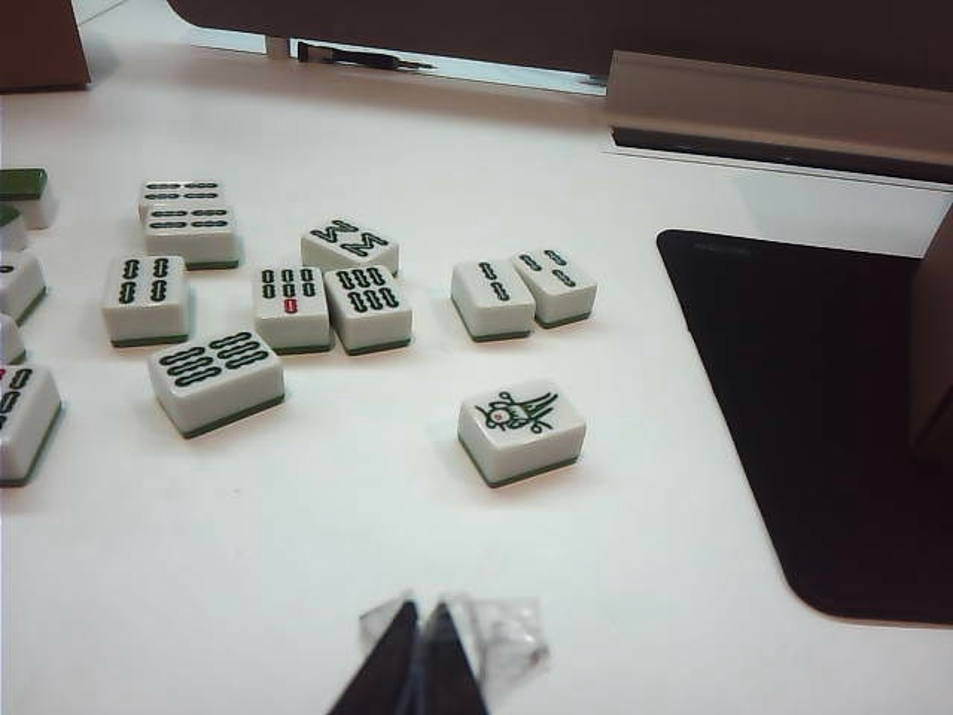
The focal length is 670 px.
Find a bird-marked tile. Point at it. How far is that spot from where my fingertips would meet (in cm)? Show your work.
Where the fingertips would meet: pixel (423, 630), depth: about 9.5 cm
Bird-marked tile: pixel (520, 429), depth: about 26.4 cm
Ahead = object depth - fingertip depth = 26.4 - 9.5 = 16.9 cm
Right of the fingertips: about 2.1 cm
Down from the fingertips: about -1.0 cm
Distance = sqrt(ahead^2 + right^2 + down^2) = sqrt(16.9^2 + 2.1^2 + (-1.0)^2) = 17.1 cm
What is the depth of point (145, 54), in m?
0.640
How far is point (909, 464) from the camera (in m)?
0.305
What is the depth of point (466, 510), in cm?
25.8
